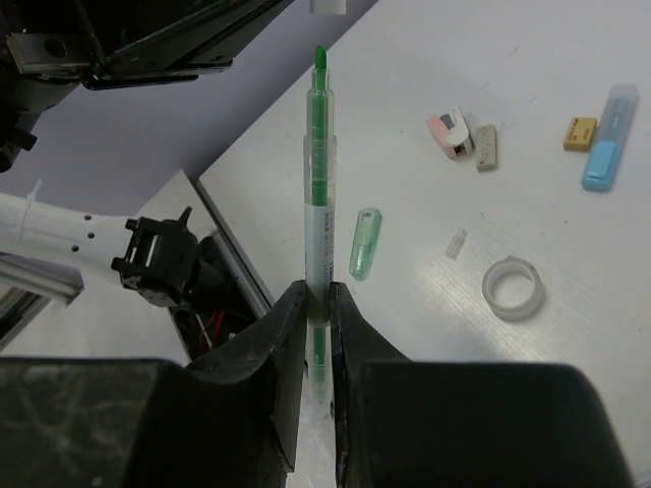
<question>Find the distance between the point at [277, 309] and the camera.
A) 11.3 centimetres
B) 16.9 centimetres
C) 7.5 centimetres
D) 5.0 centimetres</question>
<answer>A) 11.3 centimetres</answer>
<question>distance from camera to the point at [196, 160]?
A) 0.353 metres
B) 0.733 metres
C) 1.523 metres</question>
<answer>B) 0.733 metres</answer>
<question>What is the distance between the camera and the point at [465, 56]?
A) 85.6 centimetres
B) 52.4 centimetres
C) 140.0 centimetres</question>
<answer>B) 52.4 centimetres</answer>
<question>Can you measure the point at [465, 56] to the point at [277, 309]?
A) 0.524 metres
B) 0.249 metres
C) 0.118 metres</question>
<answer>A) 0.524 metres</answer>
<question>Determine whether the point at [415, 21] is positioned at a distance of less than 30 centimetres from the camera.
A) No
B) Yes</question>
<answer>A) No</answer>
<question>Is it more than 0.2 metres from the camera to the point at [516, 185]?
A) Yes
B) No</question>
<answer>A) Yes</answer>
